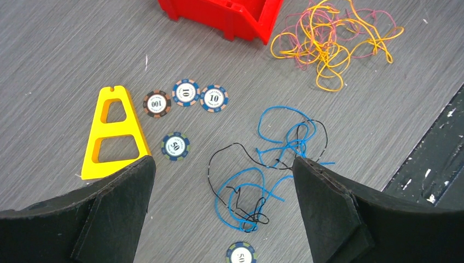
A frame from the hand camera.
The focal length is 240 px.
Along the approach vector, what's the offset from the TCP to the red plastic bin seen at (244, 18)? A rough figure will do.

Roughly 20 cm ahead of the tips.

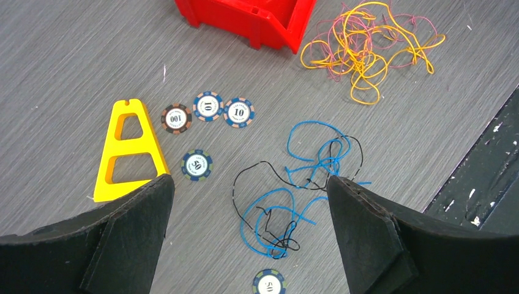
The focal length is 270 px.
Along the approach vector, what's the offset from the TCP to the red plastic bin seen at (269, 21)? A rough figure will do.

Roughly 20 cm ahead of the tips.

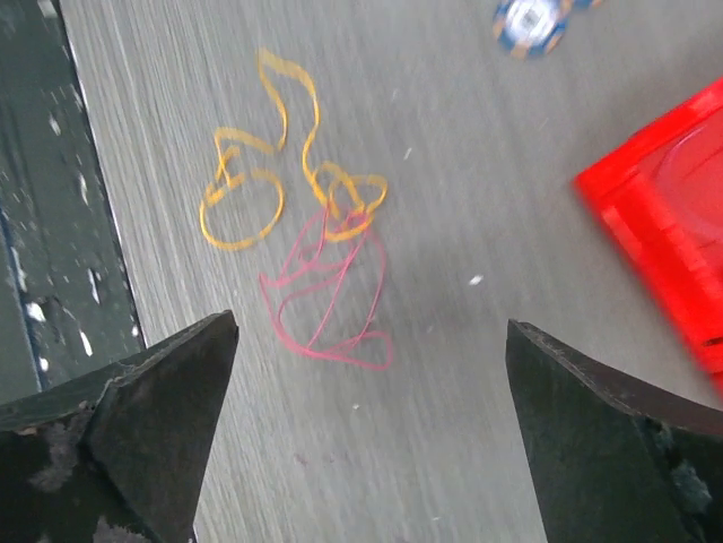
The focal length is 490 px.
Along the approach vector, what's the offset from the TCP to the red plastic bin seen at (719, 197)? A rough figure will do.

Roughly 12 cm ahead of the tips.

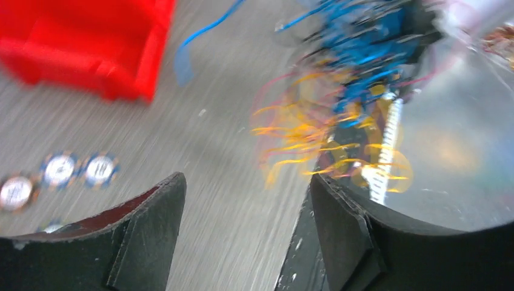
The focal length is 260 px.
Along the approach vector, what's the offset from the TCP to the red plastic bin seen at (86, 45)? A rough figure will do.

Roughly 26 cm ahead of the tips.

